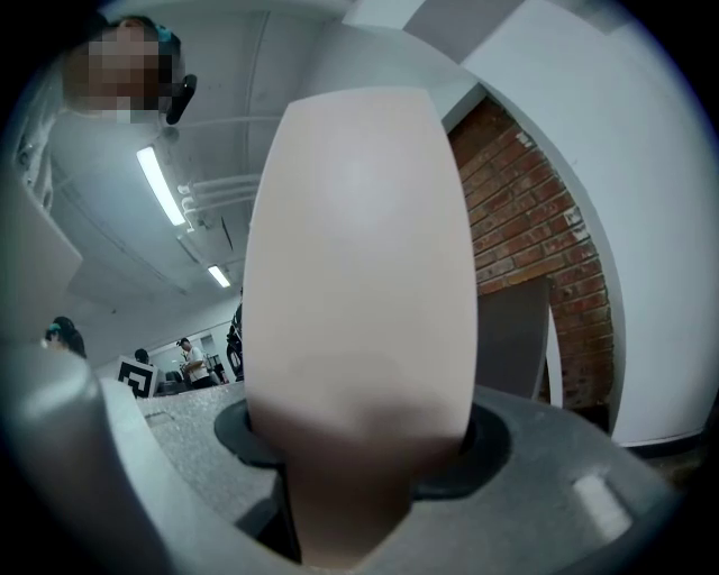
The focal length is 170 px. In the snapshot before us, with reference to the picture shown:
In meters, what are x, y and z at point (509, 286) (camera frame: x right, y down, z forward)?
(0.621, 0.000, 0.575)

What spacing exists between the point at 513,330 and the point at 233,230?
3.897 meters

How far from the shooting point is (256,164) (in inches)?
69.11

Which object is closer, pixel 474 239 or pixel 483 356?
pixel 483 356

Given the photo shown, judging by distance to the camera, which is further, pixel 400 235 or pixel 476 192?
pixel 476 192

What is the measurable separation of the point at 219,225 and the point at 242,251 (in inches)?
56.09

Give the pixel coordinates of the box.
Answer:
(360, 281)

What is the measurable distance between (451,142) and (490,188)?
0.274 meters

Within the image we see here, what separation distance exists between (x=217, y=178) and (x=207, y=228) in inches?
30.29

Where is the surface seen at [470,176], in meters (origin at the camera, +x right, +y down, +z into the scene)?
(0.461, -0.463, 0.568)

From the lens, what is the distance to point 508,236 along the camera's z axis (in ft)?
1.734

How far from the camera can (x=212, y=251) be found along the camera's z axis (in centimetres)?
253.6

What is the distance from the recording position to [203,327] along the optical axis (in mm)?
3492

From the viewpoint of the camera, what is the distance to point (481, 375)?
238 millimetres

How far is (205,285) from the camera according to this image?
3601 millimetres

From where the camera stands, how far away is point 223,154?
1.532 m

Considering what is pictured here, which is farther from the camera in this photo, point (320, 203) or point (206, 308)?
point (206, 308)

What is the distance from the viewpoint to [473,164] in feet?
1.750
